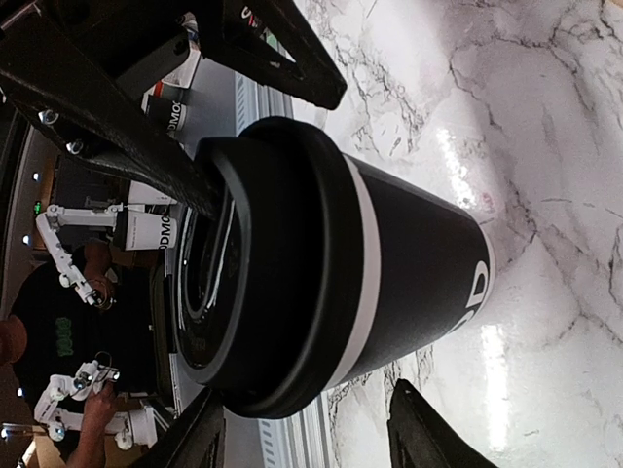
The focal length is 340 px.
Please identify which of the spot at (510, 383) and the lid at pixel (254, 264) is nearest the camera.
=> the lid at pixel (254, 264)
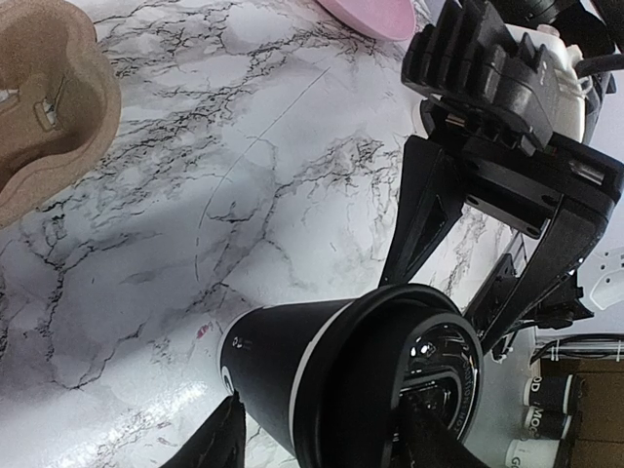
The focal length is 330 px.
Please identify which of the spot at (442, 280) and the spot at (130, 258) is nearest the camera.
=> the spot at (130, 258)
